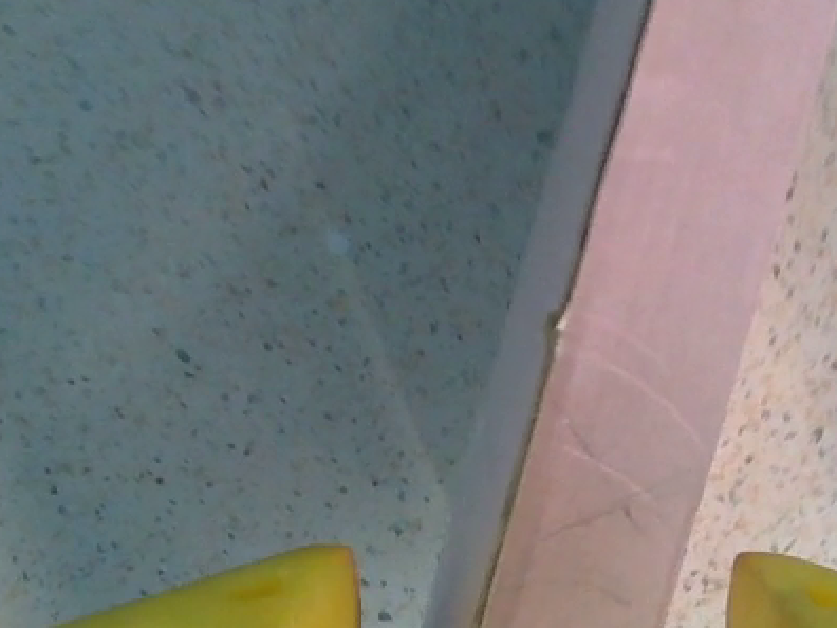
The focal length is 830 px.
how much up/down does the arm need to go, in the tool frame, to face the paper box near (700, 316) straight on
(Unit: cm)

1.9 cm up

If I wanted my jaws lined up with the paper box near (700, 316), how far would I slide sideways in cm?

2.1 cm right

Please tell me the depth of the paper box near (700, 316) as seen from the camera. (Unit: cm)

11.3 cm

